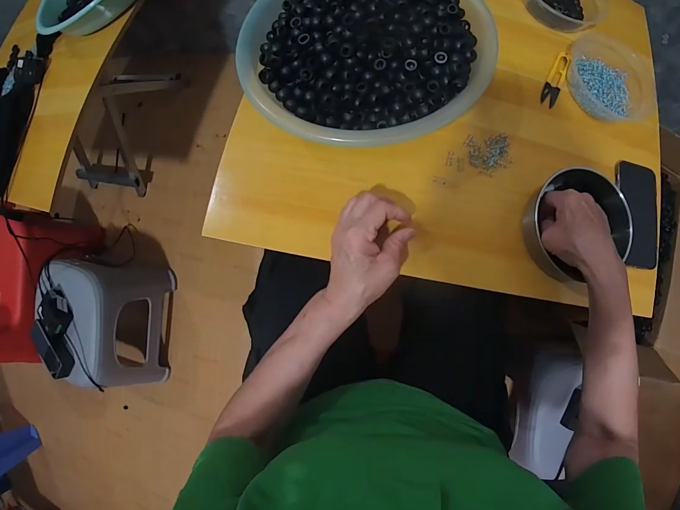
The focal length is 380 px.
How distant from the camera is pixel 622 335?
275 mm

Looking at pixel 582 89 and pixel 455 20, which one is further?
pixel 582 89

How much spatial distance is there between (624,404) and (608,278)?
0.434 ft

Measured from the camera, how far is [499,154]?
16.08 inches

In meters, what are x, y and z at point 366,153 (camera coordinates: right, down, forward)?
(0.028, -0.118, 0.428)

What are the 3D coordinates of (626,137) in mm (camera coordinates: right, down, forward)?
(387, -173, 394)

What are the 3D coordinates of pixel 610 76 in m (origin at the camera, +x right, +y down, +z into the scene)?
(0.371, -0.270, 0.395)

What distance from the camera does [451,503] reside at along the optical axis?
0.676 ft

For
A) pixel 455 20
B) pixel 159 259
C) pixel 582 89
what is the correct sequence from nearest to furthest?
pixel 455 20, pixel 582 89, pixel 159 259

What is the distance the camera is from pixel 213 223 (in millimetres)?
432

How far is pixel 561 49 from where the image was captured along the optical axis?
16.20 inches

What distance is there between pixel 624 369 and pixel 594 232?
142mm

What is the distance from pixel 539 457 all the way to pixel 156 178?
3.841 ft

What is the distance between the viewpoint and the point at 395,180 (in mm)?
420

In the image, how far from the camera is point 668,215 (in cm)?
64.8

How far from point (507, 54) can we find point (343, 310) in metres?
0.40

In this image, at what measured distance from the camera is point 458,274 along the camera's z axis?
413mm

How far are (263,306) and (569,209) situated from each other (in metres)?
0.44

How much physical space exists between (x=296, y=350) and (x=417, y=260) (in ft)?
0.55

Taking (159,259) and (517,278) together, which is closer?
(517,278)

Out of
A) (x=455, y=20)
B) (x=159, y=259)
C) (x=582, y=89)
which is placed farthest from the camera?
(x=159, y=259)

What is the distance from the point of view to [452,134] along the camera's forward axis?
1.368ft
